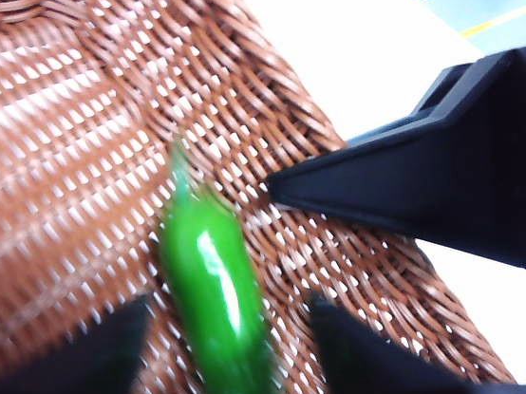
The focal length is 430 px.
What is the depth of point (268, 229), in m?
0.177
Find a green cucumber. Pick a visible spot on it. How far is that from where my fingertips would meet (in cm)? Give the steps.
Where the fingertips would meet: at (229, 304), depth ~ 13.3 cm
Green cucumber: at (214, 293), depth ~ 14.1 cm
Ahead = object depth - fingertip depth = 14.1 - 13.3 = 0.8 cm
Right of the fingertips ~ -0.5 cm
Down from the fingertips ~ -0.2 cm
Distance = sqrt(ahead**2 + right**2 + down**2) = sqrt(0.8**2 + (-0.5)**2 + (-0.2)**2) = 1.0 cm
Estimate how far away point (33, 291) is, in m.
0.136
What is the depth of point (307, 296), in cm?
17.5
